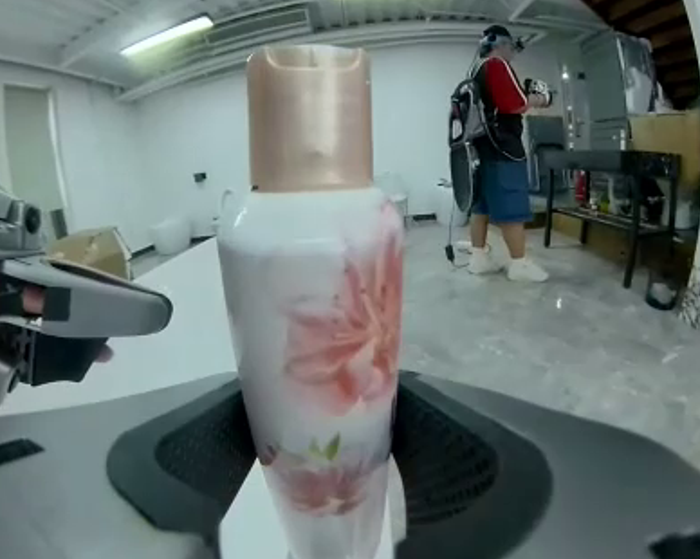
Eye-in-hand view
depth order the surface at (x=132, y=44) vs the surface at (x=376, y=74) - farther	the surface at (x=376, y=74)
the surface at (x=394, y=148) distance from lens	11.4 feet
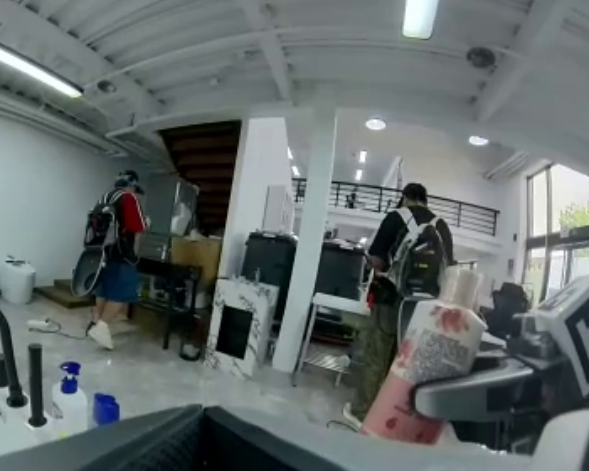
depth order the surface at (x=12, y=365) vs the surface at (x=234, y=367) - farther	the surface at (x=234, y=367)
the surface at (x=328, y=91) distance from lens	9.0 feet
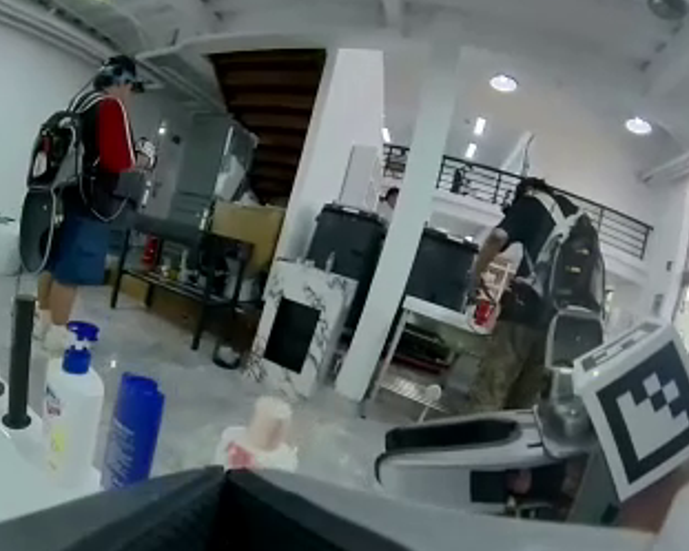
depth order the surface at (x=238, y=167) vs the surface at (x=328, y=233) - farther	the surface at (x=238, y=167)
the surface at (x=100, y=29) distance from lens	8.9 feet
